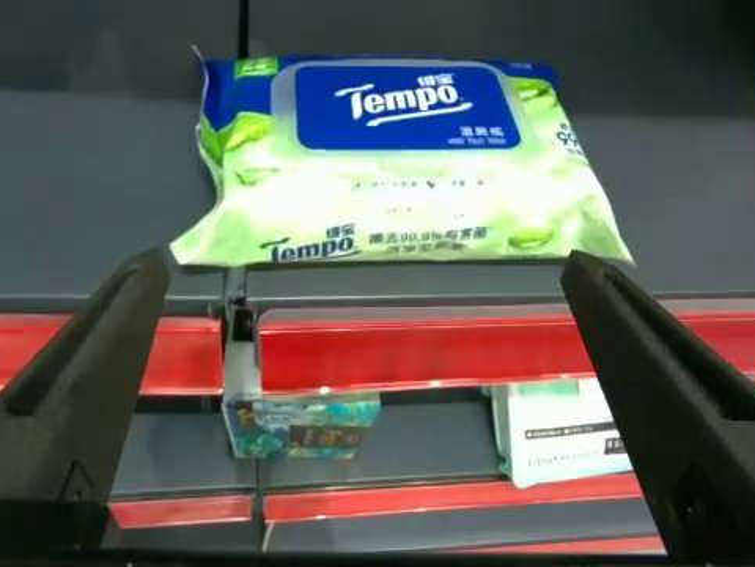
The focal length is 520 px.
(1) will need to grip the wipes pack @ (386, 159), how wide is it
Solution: My estimate is 9.7 cm.
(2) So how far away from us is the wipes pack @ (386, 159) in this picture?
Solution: 21.4 cm or so.
